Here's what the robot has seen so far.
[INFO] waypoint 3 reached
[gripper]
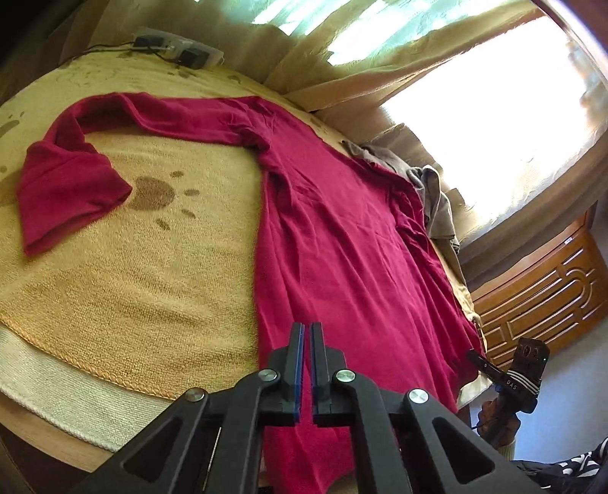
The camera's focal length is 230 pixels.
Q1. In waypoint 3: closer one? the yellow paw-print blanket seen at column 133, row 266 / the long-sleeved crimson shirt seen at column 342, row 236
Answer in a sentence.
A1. Of the yellow paw-print blanket seen at column 133, row 266 and the long-sleeved crimson shirt seen at column 342, row 236, the camera is closer to the yellow paw-print blanket.

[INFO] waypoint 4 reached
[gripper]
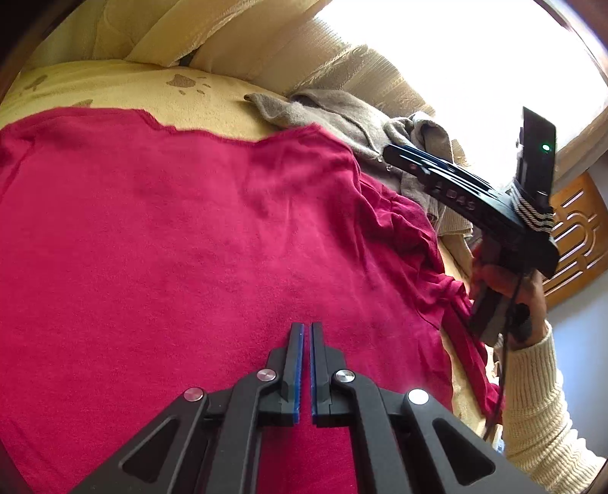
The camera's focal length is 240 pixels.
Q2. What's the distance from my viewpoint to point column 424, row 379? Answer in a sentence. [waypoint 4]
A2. The camera's distance to point column 424, row 379 comes out to 6.0 inches.

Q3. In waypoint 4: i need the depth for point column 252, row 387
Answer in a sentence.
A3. The z-distance from the camera to point column 252, row 387 is 2.6 inches.

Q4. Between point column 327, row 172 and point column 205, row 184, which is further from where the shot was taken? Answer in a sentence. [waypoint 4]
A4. Out of point column 205, row 184 and point column 327, row 172, the one further from the camera is point column 327, row 172.

